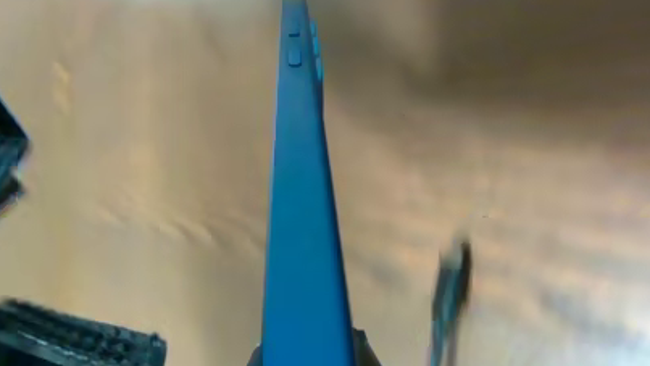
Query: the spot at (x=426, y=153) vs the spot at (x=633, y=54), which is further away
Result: The spot at (x=426, y=153)
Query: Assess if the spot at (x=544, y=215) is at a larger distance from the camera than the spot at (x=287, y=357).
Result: Yes
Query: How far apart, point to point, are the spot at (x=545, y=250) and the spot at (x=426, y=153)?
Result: 6.0cm
